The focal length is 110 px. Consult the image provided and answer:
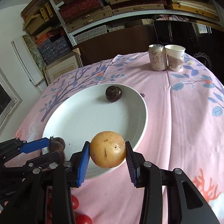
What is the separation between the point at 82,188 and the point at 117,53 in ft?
3.824

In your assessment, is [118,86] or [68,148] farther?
[118,86]

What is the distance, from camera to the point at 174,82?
0.263 m

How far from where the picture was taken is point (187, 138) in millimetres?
151

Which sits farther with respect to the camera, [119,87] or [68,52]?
[68,52]

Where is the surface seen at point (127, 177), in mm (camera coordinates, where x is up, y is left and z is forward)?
(-106, -26, 147)

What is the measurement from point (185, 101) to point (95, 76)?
1.241 ft

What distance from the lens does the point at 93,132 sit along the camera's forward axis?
22.8 centimetres

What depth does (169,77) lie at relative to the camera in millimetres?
290

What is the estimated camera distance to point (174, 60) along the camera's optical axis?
0.901ft

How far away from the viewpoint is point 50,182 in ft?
0.184

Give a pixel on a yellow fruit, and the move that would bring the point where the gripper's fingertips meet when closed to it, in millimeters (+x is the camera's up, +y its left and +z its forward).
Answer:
[107, 151], offset (5, 0, -31)

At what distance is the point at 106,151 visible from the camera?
0.096 m

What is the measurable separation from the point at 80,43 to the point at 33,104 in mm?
1016

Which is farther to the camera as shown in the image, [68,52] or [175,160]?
[68,52]

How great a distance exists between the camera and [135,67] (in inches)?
15.48

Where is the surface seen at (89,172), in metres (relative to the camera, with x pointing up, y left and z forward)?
(-0.099, 0.037, 0.151)

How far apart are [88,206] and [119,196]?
0.196 ft
